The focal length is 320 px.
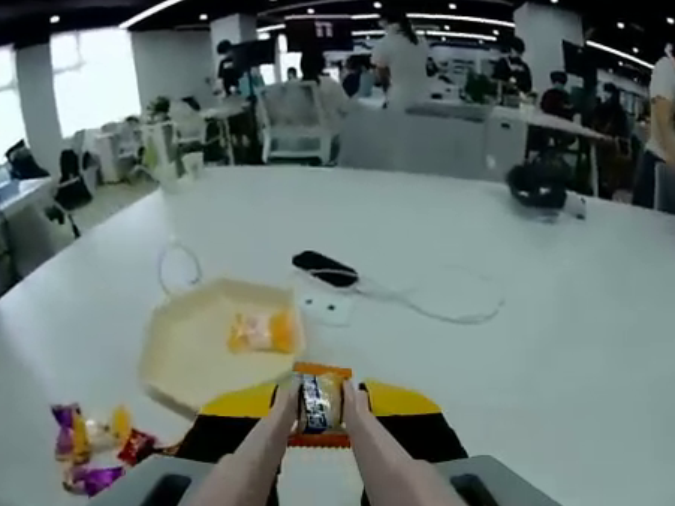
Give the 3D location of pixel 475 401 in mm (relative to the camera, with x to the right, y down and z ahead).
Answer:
(145, 157, 284)

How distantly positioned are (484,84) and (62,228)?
12.714ft

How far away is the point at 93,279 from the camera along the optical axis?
487mm

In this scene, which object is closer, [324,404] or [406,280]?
[324,404]

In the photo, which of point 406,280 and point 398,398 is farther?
point 406,280

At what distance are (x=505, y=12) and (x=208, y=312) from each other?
6.40 metres

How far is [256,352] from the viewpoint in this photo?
351mm

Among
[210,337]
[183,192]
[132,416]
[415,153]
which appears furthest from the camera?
[415,153]

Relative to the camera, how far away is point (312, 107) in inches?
75.14

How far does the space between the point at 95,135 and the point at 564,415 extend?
5466 millimetres

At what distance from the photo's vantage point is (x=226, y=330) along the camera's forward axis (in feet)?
1.25

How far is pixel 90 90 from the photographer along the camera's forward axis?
335.3 centimetres

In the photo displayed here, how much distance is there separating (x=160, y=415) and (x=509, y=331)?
42.7cm

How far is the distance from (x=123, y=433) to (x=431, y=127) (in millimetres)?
1014

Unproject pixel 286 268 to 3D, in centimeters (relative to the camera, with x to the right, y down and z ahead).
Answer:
(-8.2, 2.6, 50.8)

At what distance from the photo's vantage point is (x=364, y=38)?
16.409ft

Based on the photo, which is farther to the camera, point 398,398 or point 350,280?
point 350,280

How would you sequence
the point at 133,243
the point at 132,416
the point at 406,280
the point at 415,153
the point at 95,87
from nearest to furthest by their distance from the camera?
the point at 132,416 < the point at 406,280 < the point at 133,243 < the point at 415,153 < the point at 95,87

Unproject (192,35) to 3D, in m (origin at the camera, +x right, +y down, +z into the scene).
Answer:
(-2.913, -4.414, 4.821)

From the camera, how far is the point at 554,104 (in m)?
2.78

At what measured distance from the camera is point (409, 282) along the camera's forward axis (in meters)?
0.47

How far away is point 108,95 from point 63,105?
874 millimetres

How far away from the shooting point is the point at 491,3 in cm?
381.7
